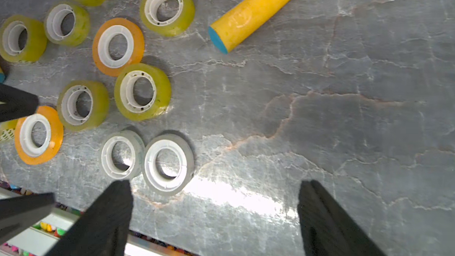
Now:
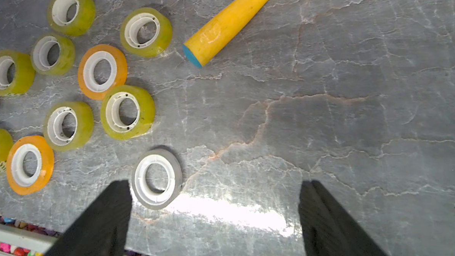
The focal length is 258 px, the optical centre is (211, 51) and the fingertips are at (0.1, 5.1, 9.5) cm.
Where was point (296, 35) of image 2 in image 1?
[331, 27]
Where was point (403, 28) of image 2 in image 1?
[453, 30]
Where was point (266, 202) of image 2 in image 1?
[283, 200]
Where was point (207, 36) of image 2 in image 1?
[236, 20]
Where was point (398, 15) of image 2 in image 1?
[450, 16]
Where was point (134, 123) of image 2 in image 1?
[149, 105]
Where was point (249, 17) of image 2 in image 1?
[283, 3]
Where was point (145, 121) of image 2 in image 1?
[161, 103]
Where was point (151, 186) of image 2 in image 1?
[162, 171]
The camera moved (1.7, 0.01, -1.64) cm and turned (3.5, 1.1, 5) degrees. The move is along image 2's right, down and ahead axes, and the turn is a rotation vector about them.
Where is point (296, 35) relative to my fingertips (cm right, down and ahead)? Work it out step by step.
In image 1: (331, 27)
Lens distortion: small
With the camera's turn undone = (331, 27) rotated by (-3.5, -1.1, -5) degrees = (323, 33)
Parallax in x = 323 - 296 = 27 px
Pixels from centre = 323 - 211 = 112 px
Depth = (focal length * move right - pixels from centre * move ahead) / parallax = (258 * 1.7 - 112 * (-1.64)) / 27 = (438.6 - (-183.68)) / 27 = 622.28 / 27 = 23.0 cm
Right of the camera ~ 7.7 cm
Down from the camera ~ -1.3 cm
From the fingertips = (right, down, depth) - fingertips = (7.7, -1.3, 23.0) - (0.1, 5.1, 9.5) = (7.6, -6.4, 13.5) cm
If I closed now, would that point be between the fingertips? no
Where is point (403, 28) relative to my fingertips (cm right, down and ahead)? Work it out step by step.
In image 1: (453, 30)
Lens distortion: small
With the camera's turn undone = (453, 30) rotated by (-3.5, -1.1, -5) degrees = (441, 26)
Parallax in x = 441 - 403 = 38 px
Pixels from centre = 441 - 211 = 230 px
Depth = (focal length * move right - pixels from centre * move ahead) / parallax = (258 * 1.7 - 230 * (-1.64)) / 38 = (438.6 - (-377.2)) / 38 = 815.8 / 38 = 21.5 cm
Right of the camera = (x - centre x) * depth / focal length = (403 - 211) * 21.5 / 258 = 16.0 cm
Down from the camera = (y - centre y) * depth / focal length = (28 - 51) * 21.5 / 258 = -1.9 cm
From the fingertips = (right, down, depth) - fingertips = (16.0, -1.9, 21.5) - (0.1, 5.1, 9.5) = (15.9, -7.0, 12.0) cm
If I closed now, would that point be between the fingertips? no
